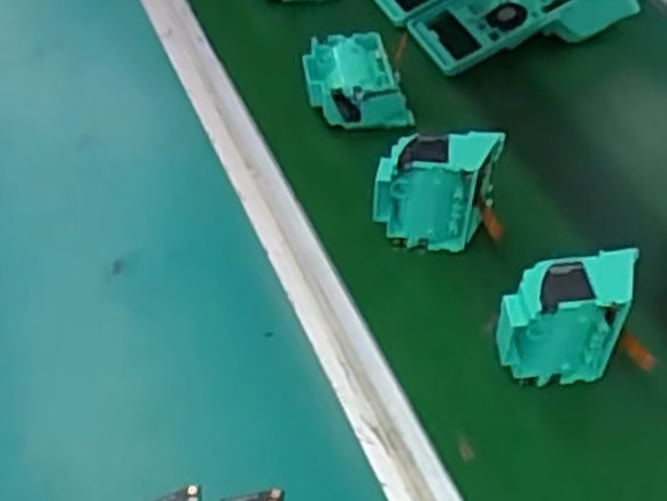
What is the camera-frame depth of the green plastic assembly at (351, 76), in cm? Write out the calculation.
Opposite edges: (312, 39), (412, 124)
Real size across the line of sight ≈ 10.2 cm
Size in the image = √((412 − 312)² + (124 − 39)²) = 131 px
Focal length ≈ 870 px
Distance from the camera = focal length × real size ÷ size in the image = 870 × 10.2 ÷ 131 = 67.7 cm
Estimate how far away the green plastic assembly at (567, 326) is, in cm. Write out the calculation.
Opposite edges: (498, 316), (628, 315)
Real size across the line of sight ≈ 7.6 cm
Size in the image = √((628 − 498)² + (316 − 315)²) = 130 px
Distance from the camera = focal length × real size ÷ size in the image = 870 × 7.6 ÷ 130 = 50.9 cm
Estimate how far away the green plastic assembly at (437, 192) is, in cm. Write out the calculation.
Opposite edges: (373, 191), (493, 191)
Real size across the line of sight ≈ 7.9 cm
Size in the image = 493 − 373 = 120 px
Distance from the camera = focal length × real size ÷ size in the image = 870 × 7.9 ÷ 120 = 57.3 cm
